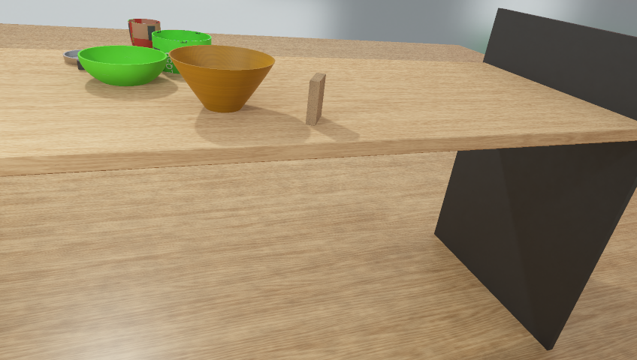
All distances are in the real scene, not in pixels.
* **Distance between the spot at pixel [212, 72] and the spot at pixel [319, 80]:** 0.176 metres
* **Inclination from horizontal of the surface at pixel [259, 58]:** 61°
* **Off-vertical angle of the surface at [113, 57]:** 29°
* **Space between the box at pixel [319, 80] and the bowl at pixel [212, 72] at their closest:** 0.072 metres
